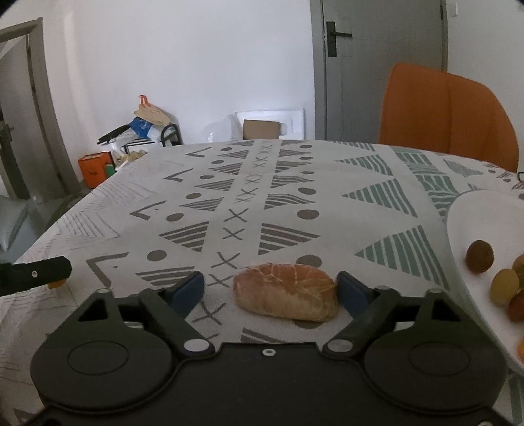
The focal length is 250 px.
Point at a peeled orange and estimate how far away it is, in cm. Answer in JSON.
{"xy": [285, 291], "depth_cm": 13.6}
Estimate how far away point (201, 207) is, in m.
0.25
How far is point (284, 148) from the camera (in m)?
0.36
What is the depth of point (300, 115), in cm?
147.8
